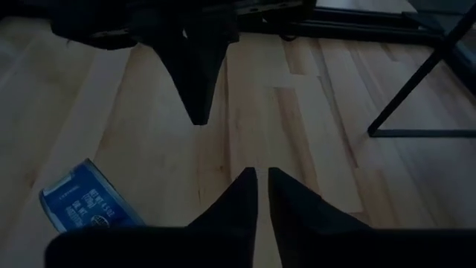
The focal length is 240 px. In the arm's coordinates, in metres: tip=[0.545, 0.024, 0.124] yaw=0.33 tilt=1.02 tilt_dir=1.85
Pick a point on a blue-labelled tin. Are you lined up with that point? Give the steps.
Blue-labelled tin: at (83, 203)
Where the gripper would land if lowered straight down: (241, 246)
Offset right in the image ≈ -0.097 m
Offset up in the image ≈ 0.000 m
Image right, in the arm's axes = (cos(yaw), sin(yaw)) = (cos(0.33), sin(0.33)) = (0.946, 0.324)
Image up, in the arm's axes = (-sin(yaw), cos(yaw)) = (-0.324, 0.946)
Move = offset right × image right + offset up × image up = -0.097 × (0.946, 0.324) + 0.000 × (-0.324, 0.946) = (-0.092, -0.031) m
Goal = tip + move = (0.545, 0.024) + (-0.092, -0.031) = (0.453, -0.007) m
Distance to move = √((-0.092)² + (-0.031)²) = 0.097 m
Lined up (within 0.02 m)? 0.097 ≥ 0.02, so no
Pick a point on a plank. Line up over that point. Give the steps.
Plank: at (75, 147)
Where the gripper would land if lowered straight down: (241, 246)
Offset right in the image ≈ -0.172 m
Offset up in the image ≈ 0.090 m
Image right, in the arm's axes = (cos(yaw), sin(yaw)) = (cos(0.33), sin(0.33)) = (0.946, 0.324)
Image up, in the arm's axes = (-sin(yaw), cos(yaw)) = (-0.324, 0.946)
Move = offset right × image right + offset up × image up = -0.172 × (0.946, 0.324) + 0.090 × (-0.324, 0.946) = (-0.192, 0.029) m
Goal = tip + move = (0.545, 0.024) + (-0.192, 0.029) = (0.353, 0.053) m
Distance to move = √((-0.192)² + 0.029²) = 0.194 m
Lined up before the move (within 0.02 m)? 0.194 ≥ 0.02, so no
